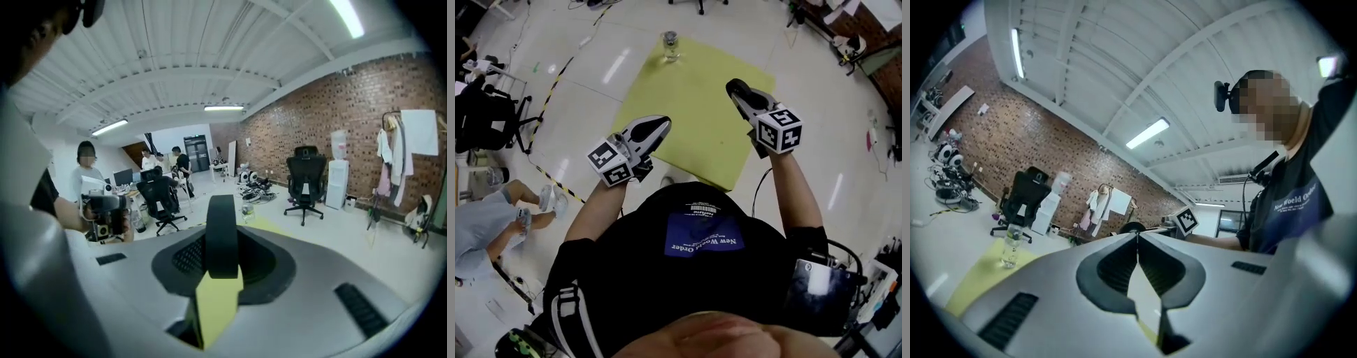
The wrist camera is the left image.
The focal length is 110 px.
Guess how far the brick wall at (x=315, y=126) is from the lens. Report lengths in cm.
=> 165 centimeters
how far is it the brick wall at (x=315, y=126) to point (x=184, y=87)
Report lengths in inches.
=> 119 inches
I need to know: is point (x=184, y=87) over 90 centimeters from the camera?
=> Yep
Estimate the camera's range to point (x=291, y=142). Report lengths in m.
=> 2.33 meters
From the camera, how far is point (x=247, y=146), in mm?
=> 4222 millimeters
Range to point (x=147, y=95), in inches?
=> 72 inches
